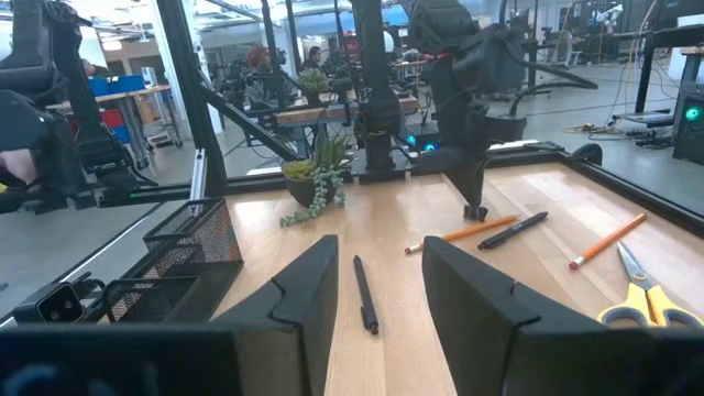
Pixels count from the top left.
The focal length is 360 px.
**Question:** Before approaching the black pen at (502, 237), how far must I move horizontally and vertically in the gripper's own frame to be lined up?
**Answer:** Right: 18.3 cm and down: 15.4 cm.

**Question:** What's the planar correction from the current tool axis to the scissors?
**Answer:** Right: 26.4 cm and down: 14.4 cm.

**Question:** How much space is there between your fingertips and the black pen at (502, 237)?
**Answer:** Approximately 39.9 cm.

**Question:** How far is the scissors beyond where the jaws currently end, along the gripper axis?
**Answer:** Approximately 18.4 cm.

